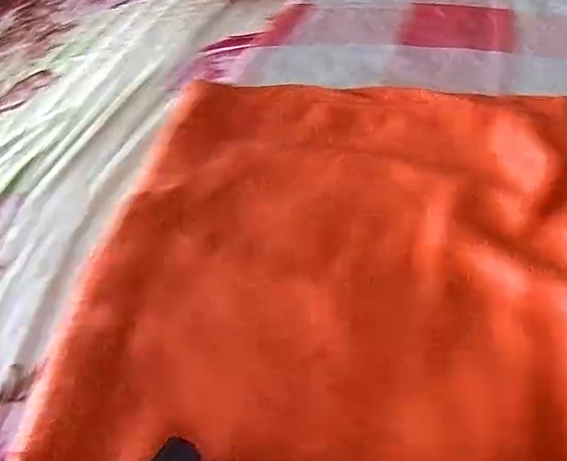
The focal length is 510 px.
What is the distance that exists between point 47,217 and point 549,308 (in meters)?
0.395

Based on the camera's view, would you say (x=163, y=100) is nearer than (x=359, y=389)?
No

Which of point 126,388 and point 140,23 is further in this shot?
point 140,23

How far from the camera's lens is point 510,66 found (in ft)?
0.668

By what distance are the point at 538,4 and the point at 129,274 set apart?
253mm

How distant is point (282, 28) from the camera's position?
266 mm

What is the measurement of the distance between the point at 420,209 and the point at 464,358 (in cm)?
5.0

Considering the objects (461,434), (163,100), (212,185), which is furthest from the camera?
(163,100)

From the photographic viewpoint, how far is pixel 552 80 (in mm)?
192

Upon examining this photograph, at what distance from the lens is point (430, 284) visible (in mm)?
129

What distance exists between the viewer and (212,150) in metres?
0.187

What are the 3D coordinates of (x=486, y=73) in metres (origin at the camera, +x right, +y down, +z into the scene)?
(0.084, -0.070, 0.202)

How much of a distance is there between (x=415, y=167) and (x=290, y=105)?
5.9cm

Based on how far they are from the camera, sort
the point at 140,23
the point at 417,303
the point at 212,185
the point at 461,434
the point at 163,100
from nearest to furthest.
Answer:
1. the point at 461,434
2. the point at 417,303
3. the point at 212,185
4. the point at 163,100
5. the point at 140,23

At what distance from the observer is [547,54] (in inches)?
8.18

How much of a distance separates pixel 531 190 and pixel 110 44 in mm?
625

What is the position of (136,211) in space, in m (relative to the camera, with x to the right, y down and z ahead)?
(-0.052, -0.008, 0.174)

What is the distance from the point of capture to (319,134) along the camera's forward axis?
0.591 feet

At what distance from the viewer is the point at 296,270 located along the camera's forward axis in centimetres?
14.3

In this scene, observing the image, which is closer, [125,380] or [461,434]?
[461,434]

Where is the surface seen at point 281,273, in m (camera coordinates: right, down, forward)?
(-0.001, 0.012, 0.143)

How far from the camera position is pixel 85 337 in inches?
5.68

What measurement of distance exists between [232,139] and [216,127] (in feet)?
0.035
